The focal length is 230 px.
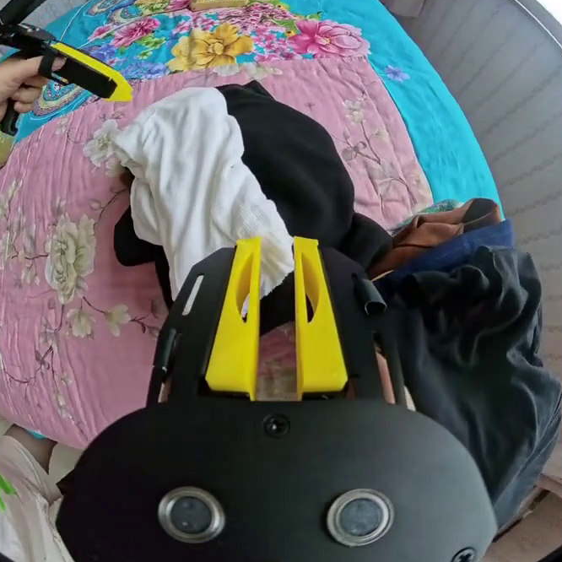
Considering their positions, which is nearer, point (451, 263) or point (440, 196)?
point (451, 263)

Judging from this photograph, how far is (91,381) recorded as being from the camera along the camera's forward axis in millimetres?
366

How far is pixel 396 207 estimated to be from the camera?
0.40m

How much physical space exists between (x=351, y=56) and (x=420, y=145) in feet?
1.06

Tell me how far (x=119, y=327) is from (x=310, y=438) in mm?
440

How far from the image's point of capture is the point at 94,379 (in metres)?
0.37

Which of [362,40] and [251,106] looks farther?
[362,40]

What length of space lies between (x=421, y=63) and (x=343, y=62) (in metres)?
0.28

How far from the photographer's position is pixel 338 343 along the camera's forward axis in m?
0.07

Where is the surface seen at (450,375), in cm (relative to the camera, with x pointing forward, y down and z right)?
(15.5, 8.1, 13.4)

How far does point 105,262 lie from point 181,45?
0.60m

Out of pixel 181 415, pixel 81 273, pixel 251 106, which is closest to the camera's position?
pixel 181 415

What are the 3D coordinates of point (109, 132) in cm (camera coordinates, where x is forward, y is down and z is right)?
(37.4, -31.6, -39.4)

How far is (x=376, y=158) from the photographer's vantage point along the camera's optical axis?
406mm

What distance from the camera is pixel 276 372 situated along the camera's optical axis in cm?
38.3

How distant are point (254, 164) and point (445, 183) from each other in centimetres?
44.0

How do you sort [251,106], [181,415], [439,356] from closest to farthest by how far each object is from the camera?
[181,415] < [439,356] < [251,106]

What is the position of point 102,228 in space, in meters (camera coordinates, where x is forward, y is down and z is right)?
(0.376, -0.090, -0.352)

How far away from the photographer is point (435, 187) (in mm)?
412

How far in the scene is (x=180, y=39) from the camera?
0.39 m

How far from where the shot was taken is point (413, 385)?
155 millimetres

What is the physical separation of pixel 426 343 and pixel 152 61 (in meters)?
0.81

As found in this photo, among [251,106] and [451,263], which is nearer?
[451,263]
